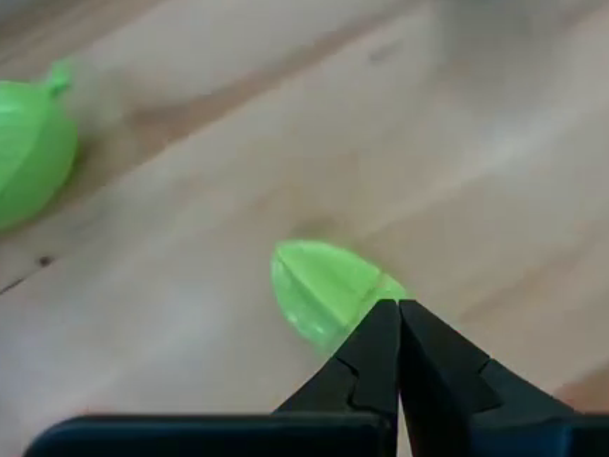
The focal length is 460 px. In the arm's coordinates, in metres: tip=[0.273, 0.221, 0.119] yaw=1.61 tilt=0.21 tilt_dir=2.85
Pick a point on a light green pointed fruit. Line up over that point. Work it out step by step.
Light green pointed fruit: pixel (329, 284)
Where the gripper would land: (365, 242)
Gap right in the picture: about -0.020 m
Gap up in the picture: about -0.016 m
Picture right, in the arm's axes = (cos(yaw), sin(yaw)) = (cos(1.61), sin(1.61)) = (-0.039, 0.999)
Picture up, in the arm's axes = (-sin(yaw), cos(yaw)) = (-0.999, -0.039)
Move = gap right * picture right + gap up * picture up = -0.020 * (-0.039, 0.999) + (-0.016) * (-0.999, -0.039) = (0.017, -0.019) m
Target = tip + move = (0.273, 0.221) + (0.017, -0.019) = (0.290, 0.202) m
Distance to move = sqrt(0.017^2 + (-0.019)^2) = 0.025 m
Lined up before moving (within 0.02 m)? 0.025 >= 0.02, so no
